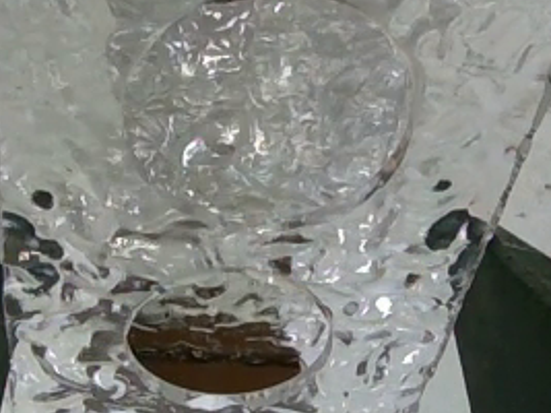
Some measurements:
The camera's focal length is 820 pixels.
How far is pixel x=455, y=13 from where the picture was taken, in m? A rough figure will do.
The depth is 0.10 m.
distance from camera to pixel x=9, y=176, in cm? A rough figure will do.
It's roughly 11 cm from the lens.
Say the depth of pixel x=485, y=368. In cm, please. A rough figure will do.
Approximately 13 cm.
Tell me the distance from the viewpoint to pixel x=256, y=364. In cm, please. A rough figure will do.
Roughly 14 cm from the viewpoint.
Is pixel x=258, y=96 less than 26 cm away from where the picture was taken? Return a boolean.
True
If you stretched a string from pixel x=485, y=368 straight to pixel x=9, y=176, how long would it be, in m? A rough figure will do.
It comes to 0.08 m.
